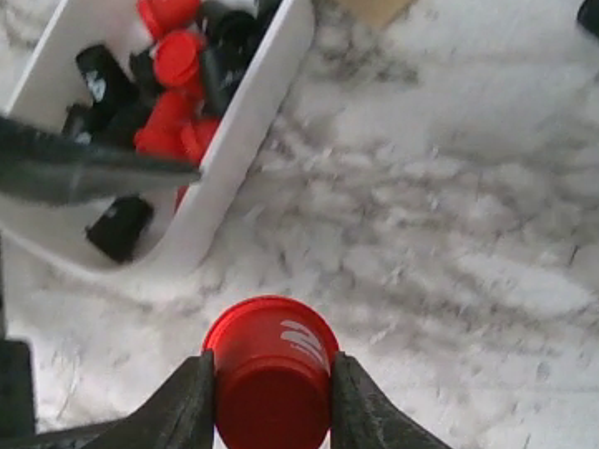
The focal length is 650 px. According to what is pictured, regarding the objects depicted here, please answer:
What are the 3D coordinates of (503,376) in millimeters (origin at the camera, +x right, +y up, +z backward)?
(109, -82, -344)

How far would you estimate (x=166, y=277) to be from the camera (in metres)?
0.399

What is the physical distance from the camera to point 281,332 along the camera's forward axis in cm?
14.5

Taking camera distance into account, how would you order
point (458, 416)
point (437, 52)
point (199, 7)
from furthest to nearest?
point (199, 7)
point (437, 52)
point (458, 416)

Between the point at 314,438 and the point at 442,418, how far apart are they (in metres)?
0.234

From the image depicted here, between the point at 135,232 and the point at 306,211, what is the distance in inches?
4.48

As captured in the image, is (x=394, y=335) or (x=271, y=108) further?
(x=271, y=108)

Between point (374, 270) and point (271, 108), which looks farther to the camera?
point (271, 108)

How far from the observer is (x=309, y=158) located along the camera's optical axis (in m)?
0.422

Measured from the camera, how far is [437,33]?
0.420m

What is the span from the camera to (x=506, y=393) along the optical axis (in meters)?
0.341

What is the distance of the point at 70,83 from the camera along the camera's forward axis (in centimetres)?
46.0

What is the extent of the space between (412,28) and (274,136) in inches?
4.31

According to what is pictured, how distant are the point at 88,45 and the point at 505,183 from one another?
0.296 meters

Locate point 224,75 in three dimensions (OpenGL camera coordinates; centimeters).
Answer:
(-4.5, 8.8, -39.8)

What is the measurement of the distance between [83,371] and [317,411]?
0.337 metres

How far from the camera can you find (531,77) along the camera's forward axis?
1.284 feet

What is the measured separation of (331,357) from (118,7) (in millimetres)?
399

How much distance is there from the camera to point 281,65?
0.407 meters

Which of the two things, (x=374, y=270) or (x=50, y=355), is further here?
(x=50, y=355)

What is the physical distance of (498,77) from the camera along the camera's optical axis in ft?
1.305

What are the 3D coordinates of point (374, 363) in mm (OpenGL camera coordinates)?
(43, -80, -369)

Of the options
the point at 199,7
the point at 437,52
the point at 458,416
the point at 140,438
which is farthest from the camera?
the point at 199,7
